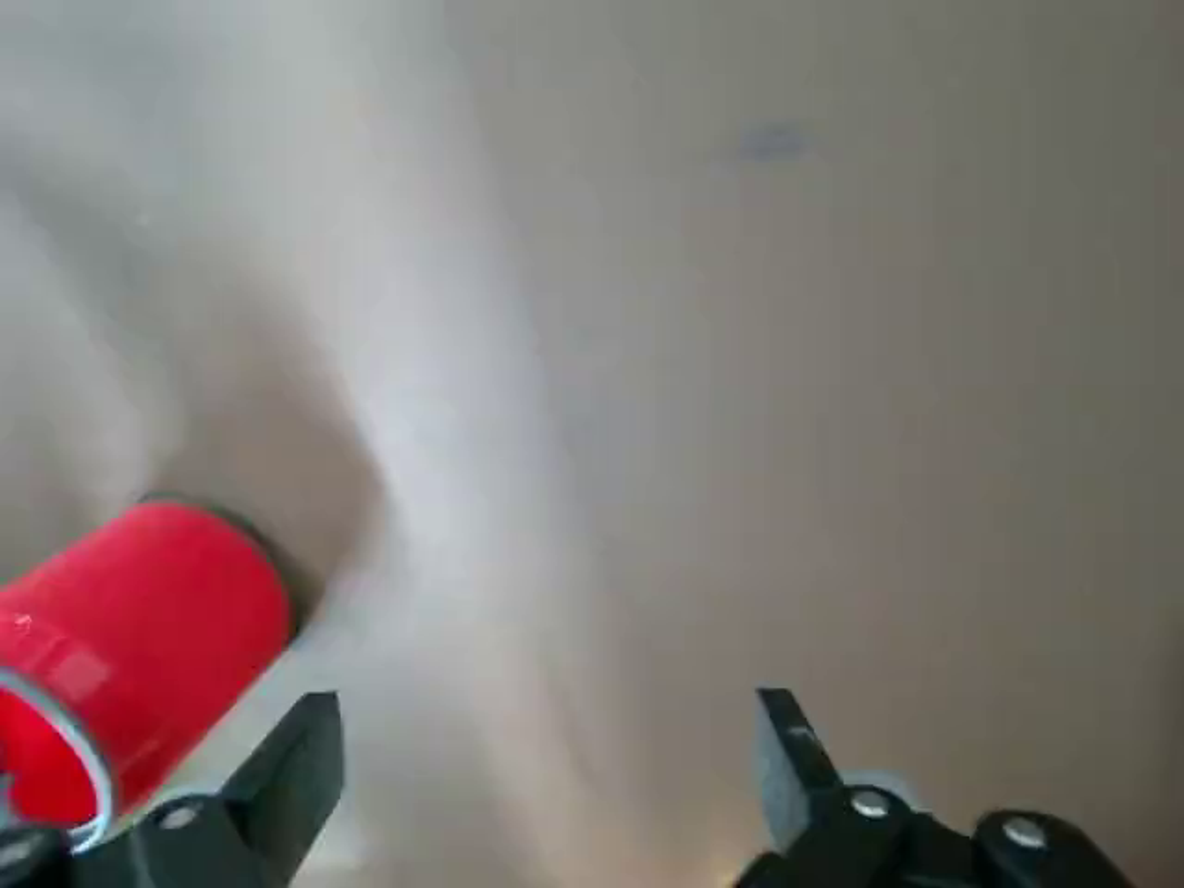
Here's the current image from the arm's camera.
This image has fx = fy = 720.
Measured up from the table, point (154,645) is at 138 millimeters.
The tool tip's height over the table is 356 millimeters.
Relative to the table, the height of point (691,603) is 0 millimeters.
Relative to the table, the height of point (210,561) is 58 millimeters.
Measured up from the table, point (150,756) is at 177 millimeters.
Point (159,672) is 148 millimeters above the table.
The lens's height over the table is 475 millimeters.
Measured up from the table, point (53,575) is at 118 millimeters.
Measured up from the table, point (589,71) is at 0 millimeters.
